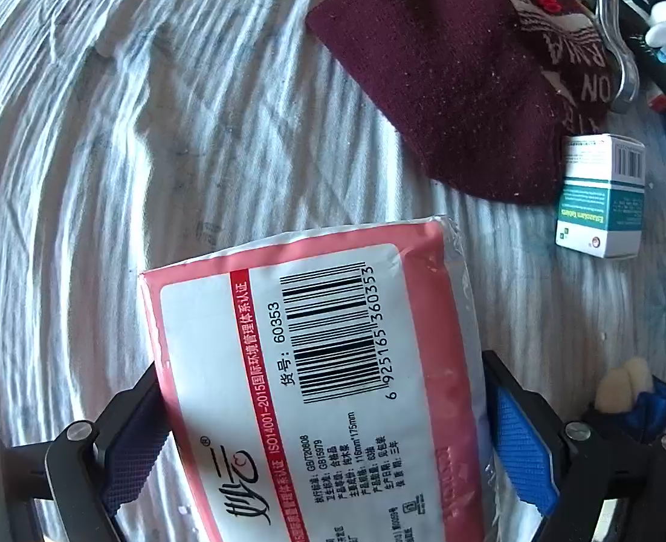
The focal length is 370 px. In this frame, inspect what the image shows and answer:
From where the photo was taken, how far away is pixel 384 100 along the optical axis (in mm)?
160

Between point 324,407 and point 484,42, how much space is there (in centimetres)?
16.5

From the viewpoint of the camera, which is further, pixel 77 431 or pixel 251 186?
pixel 251 186

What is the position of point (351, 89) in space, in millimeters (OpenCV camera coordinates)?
(10, -95, 181)

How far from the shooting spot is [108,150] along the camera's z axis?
16.4 cm

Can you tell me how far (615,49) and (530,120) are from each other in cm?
12.2

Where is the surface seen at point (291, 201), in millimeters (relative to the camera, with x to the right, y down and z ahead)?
(-19, -32, 168)

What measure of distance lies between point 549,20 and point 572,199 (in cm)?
10.8

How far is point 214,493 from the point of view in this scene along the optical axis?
0.275 ft

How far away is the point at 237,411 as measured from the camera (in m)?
0.086

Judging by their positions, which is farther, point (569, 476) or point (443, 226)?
point (443, 226)

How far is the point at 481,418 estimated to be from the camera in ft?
0.293

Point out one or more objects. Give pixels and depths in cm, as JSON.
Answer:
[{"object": "pink tissue pack", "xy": [332, 416], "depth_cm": 8.6}]

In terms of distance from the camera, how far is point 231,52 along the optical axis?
0.586 ft

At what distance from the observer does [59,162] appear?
0.160 metres

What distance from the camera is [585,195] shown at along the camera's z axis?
149 mm

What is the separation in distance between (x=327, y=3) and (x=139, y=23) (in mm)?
123
